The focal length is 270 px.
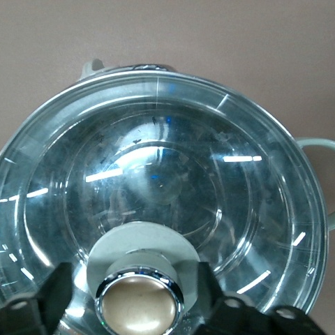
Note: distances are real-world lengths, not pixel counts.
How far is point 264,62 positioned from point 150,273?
25.2 centimetres

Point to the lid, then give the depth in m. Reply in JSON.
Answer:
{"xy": [156, 161], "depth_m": 0.202}

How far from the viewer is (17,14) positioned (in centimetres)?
28.5

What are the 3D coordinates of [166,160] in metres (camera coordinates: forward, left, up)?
(0.203, 0.001, 0.005)

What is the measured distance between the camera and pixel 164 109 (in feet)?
0.60

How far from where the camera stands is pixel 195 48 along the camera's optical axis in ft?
0.95

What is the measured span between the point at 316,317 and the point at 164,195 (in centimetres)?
28.7

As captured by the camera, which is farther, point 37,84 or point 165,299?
point 37,84

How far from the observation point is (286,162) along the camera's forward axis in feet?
0.60

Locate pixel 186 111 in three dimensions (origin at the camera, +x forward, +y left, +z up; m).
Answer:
(0.184, -0.012, 0.037)

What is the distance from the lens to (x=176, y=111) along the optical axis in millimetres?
185

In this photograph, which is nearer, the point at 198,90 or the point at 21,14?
the point at 198,90

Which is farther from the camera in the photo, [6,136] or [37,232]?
[6,136]

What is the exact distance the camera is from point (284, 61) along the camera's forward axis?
290mm

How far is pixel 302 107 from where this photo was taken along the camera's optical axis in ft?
0.98

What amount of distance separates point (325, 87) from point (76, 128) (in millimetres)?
261

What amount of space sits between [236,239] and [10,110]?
282mm

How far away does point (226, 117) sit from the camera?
0.18 meters
